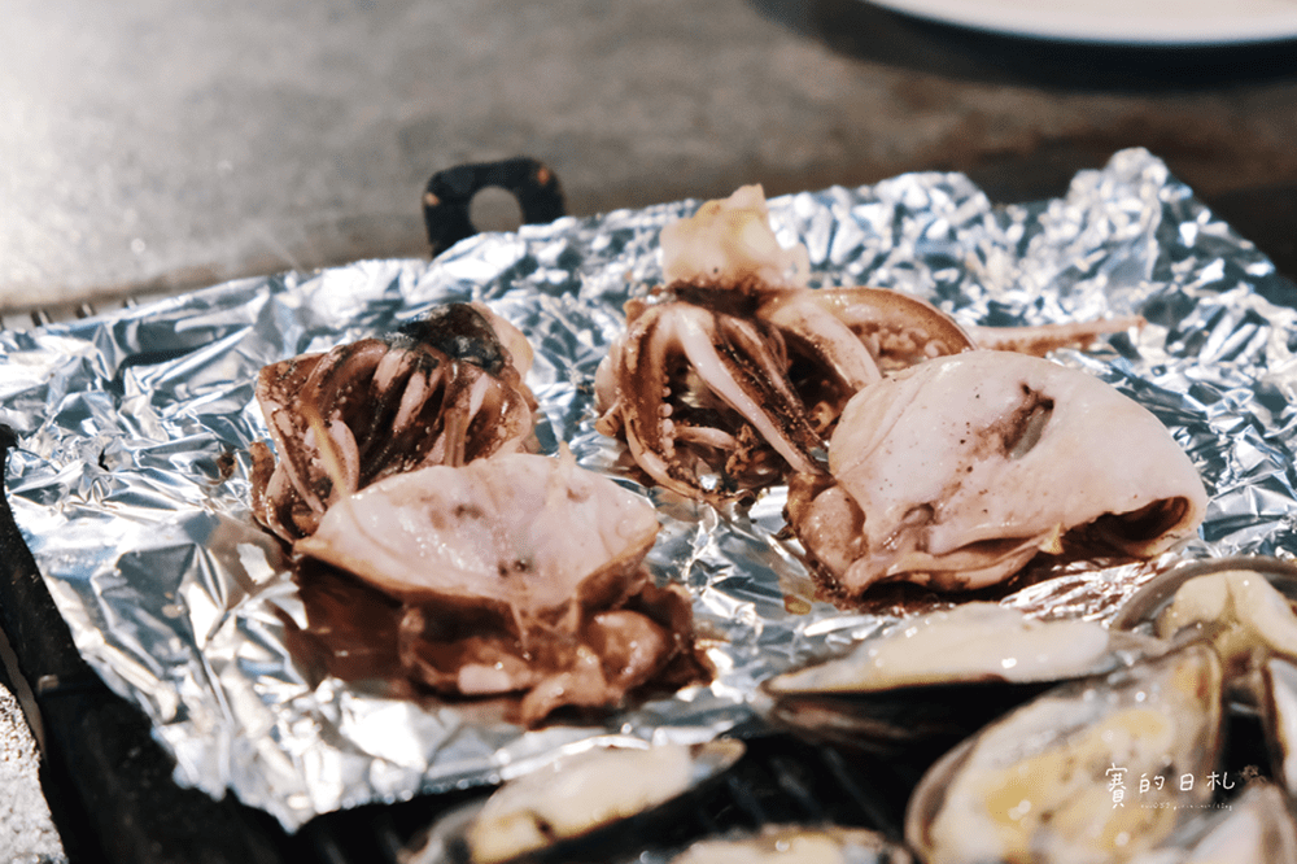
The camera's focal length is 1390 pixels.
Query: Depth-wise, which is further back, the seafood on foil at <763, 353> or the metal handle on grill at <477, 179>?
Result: metal handle on grill
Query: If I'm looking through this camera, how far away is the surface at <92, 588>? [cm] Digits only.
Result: 29
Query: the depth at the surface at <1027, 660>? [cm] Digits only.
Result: 25
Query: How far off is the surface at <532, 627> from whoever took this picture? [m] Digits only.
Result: 0.28
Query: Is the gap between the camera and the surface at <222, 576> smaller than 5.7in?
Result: No
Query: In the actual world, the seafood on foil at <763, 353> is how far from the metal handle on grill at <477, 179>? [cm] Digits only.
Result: 14
